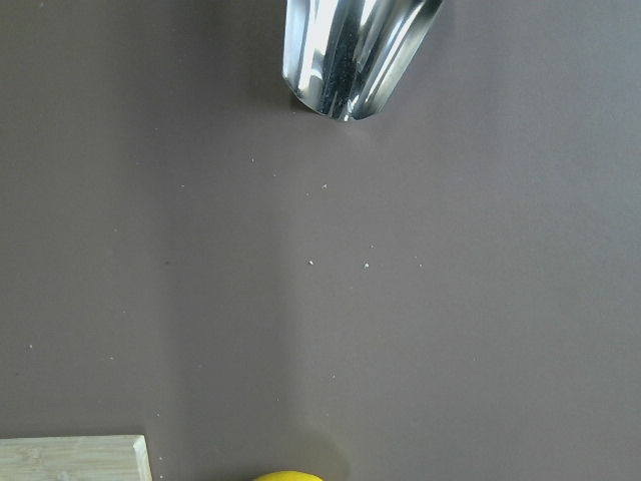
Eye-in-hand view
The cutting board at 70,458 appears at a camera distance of 36.7 centimeters.
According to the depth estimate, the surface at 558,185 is 31.7 centimeters from the camera.
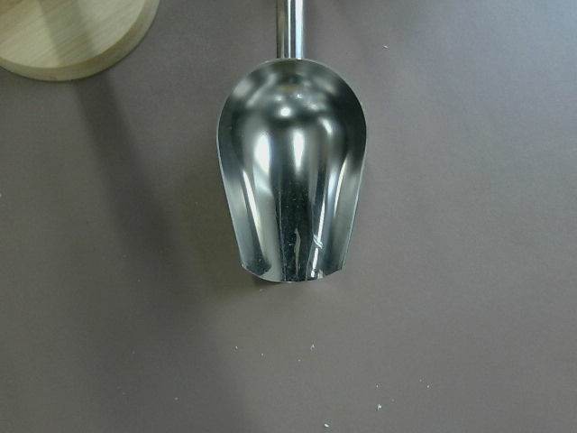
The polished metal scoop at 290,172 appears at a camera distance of 27.3 centimeters.
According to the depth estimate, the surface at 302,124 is 26.7 centimeters from the camera.
